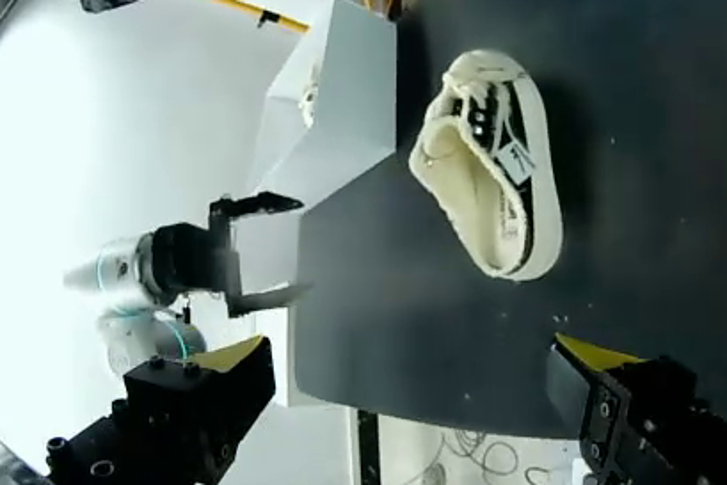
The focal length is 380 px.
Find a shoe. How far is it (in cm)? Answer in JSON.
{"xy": [491, 128], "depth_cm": 31.6}
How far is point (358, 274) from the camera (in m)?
0.591
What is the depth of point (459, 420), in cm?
36.4
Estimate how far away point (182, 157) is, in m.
1.460
